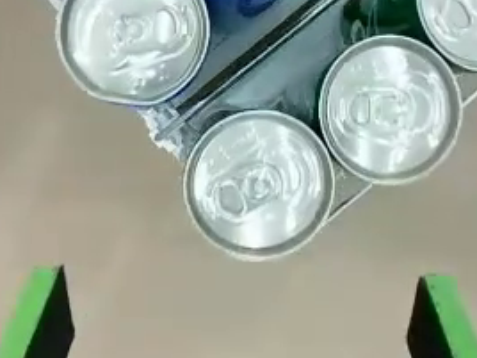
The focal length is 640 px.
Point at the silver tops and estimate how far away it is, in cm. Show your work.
Pixel: (257, 180)
Opposite edges: (184, 184), (333, 184)
Size in the image = 333 − 184 = 149 px
Real size ≈ 5.1 cm
Distance from the camera = focal length × real size ÷ size in the image = 640 × 5.1 ÷ 149 = 21.9 cm
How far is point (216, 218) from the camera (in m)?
0.22
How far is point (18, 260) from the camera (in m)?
0.36
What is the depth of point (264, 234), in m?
0.22
